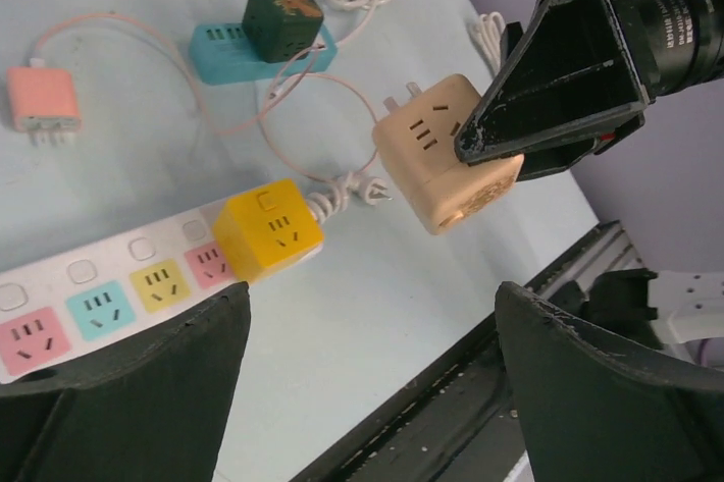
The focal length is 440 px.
Switching sharp focus from the beige cube plug to the teal charger, should the focus distance move nearer or farther? farther
If a scanner read this picture from top to bottom, which of the beige cube plug or the white power strip would get scanned first? the beige cube plug
In pixel coordinates, is x of the white power strip minus x of the yellow cube at x=269, y=234 negative or positive? negative
After img = np.flipud(img), which side of the yellow cube at x=269, y=234 is the beige cube plug on, left or right? right
In top-left-origin pixel coordinates, would checking whether the y of the teal charger exceeds the y of the beige cube plug return true? no
If a fog effect that thickens with distance were added to this image, which of the white power strip or the teal charger would stay more clearly visible? the white power strip
